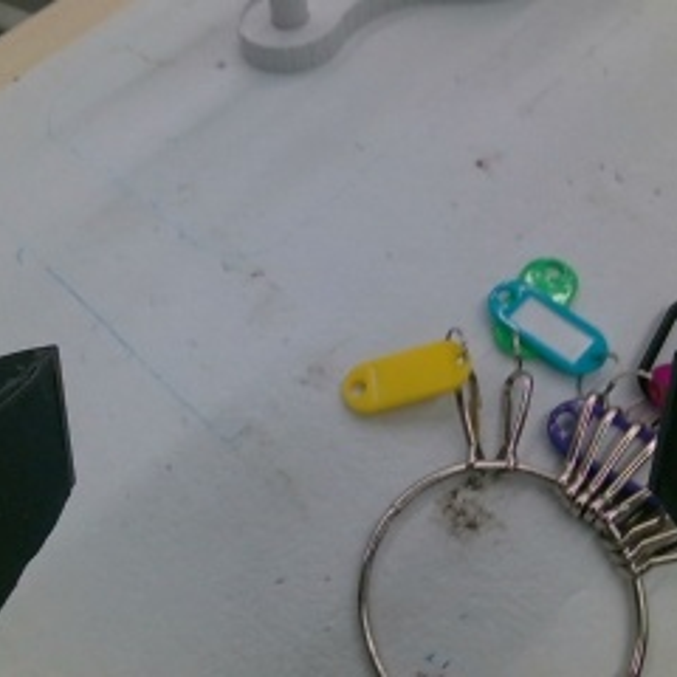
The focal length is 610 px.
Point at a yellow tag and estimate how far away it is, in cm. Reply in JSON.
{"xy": [407, 376], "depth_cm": 22.6}
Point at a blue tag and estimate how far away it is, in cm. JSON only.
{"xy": [548, 328], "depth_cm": 23.1}
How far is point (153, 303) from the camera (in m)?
0.265
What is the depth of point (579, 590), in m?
0.193
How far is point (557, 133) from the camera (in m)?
0.286
